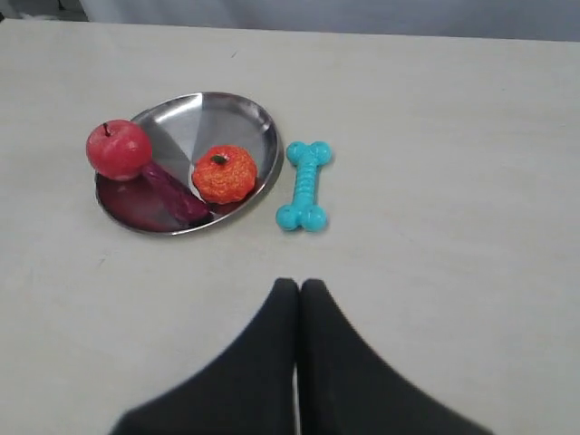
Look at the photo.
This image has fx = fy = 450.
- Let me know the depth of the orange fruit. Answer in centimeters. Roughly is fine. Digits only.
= 54
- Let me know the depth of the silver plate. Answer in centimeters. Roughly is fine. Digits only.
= 69
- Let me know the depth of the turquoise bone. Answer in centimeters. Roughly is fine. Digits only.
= 55
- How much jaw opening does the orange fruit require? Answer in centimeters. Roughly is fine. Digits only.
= 8
